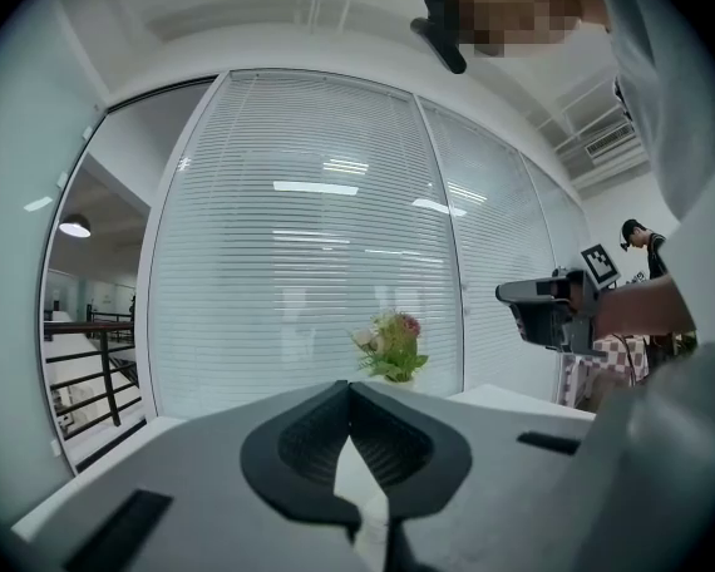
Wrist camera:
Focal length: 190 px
- how far is the surface at (236, 210) from the surface at (439, 180) in real life
[centimetres]
= 86.3
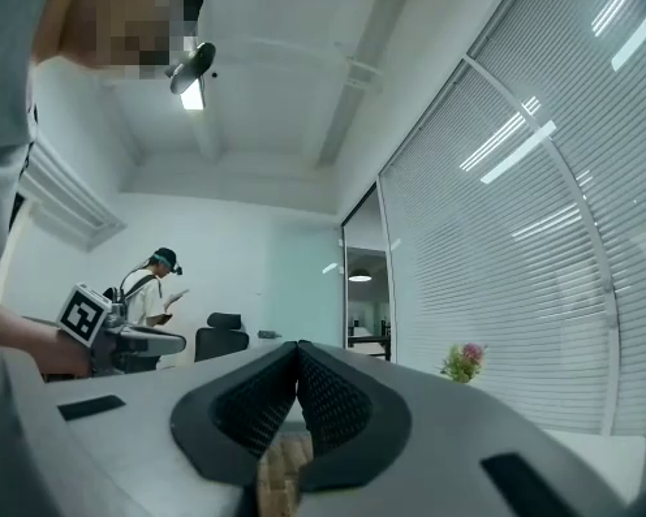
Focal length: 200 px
- how far is the surface at (130, 235) from the surface at (173, 146) in real life
[centimetres]
= 148.1
